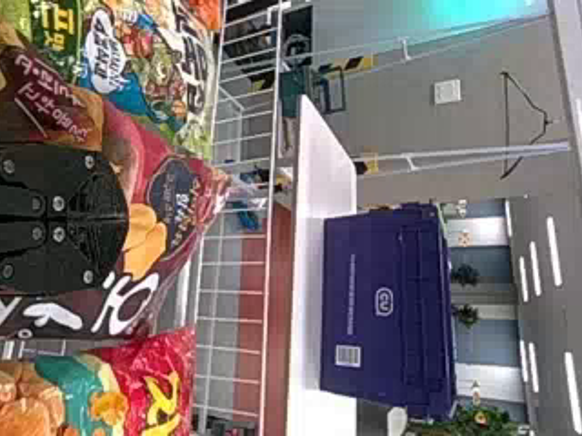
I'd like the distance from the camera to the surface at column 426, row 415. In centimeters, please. 95.7 centimetres.
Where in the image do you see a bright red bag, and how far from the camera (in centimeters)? column 142, row 382, 26.3 centimetres
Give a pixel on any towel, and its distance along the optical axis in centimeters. No towel in view.
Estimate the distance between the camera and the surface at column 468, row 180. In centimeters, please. 216.4 centimetres.
